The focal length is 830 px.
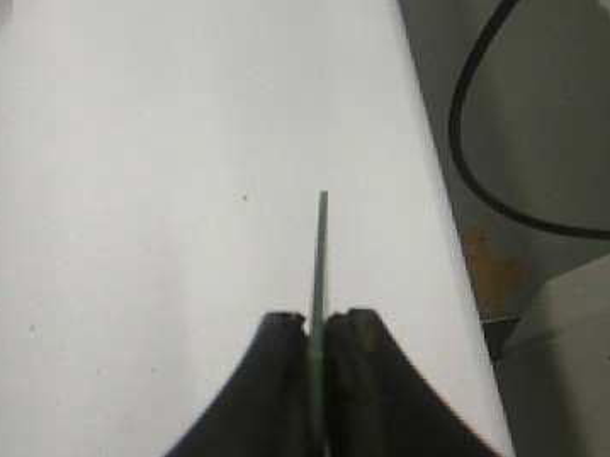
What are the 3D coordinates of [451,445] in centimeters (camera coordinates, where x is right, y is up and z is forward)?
(1.4, -2.1, 8.4)

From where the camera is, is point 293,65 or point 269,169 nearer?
point 269,169

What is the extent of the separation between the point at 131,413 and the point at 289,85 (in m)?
0.15

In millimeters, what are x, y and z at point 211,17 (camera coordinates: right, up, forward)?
(-43, 96, 376)

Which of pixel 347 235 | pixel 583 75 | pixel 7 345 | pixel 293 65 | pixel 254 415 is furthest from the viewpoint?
pixel 583 75

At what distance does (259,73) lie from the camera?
0.36 m

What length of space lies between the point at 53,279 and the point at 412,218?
14.2 centimetres

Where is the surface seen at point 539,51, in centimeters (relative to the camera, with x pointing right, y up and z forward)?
(35.6, 26.8, 125.1)

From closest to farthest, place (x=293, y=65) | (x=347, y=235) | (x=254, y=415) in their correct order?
(x=254, y=415)
(x=347, y=235)
(x=293, y=65)

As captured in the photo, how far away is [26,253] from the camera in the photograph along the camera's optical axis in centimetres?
32.3

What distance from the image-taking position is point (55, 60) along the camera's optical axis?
0.36 m

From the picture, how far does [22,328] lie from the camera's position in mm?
311

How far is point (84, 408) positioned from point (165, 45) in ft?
0.53

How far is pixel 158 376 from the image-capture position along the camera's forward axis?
30.6 cm

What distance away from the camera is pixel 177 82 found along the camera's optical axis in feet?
1.18

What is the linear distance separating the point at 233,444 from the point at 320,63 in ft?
0.98

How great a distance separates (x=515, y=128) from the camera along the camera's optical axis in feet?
3.92

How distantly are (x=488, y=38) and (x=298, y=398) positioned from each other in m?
0.32

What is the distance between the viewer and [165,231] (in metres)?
0.33

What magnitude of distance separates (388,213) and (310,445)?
0.24 m

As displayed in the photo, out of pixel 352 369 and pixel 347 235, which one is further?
pixel 347 235

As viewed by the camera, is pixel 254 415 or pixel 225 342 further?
pixel 225 342

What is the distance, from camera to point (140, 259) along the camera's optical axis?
325 mm
